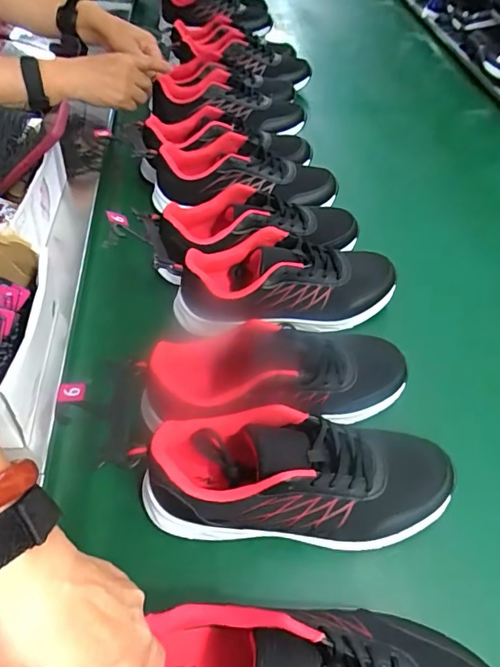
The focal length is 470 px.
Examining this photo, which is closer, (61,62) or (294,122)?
(61,62)

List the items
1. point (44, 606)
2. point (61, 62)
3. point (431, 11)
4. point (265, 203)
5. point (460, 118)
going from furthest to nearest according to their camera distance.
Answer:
point (431, 11) > point (460, 118) > point (61, 62) > point (265, 203) > point (44, 606)

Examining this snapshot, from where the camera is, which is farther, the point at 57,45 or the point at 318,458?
the point at 57,45

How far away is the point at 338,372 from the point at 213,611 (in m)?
0.23

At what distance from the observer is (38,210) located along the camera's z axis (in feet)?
1.84

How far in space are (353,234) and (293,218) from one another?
0.09 m

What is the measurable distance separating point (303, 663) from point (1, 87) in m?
0.74

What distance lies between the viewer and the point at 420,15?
1289 millimetres

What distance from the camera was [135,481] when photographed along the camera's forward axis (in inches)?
16.30

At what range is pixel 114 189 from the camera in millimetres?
759

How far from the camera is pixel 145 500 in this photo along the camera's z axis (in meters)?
0.40

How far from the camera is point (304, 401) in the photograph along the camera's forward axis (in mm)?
440

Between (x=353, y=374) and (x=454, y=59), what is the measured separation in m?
1.16

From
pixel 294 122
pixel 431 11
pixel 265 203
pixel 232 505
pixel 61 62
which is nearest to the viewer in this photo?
pixel 232 505

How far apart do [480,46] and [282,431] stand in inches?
41.51

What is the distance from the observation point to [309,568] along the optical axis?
1.328 ft

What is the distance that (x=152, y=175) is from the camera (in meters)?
0.74

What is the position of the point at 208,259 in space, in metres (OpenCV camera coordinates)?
(-0.049, -0.086, 0.551)

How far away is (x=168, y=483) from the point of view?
1.196 ft

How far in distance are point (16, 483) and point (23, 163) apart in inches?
18.74

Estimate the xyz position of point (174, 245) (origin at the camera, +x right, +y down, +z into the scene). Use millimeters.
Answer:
(-90, -106, 571)

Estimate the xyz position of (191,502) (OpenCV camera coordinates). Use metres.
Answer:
(-0.045, 0.131, 0.367)
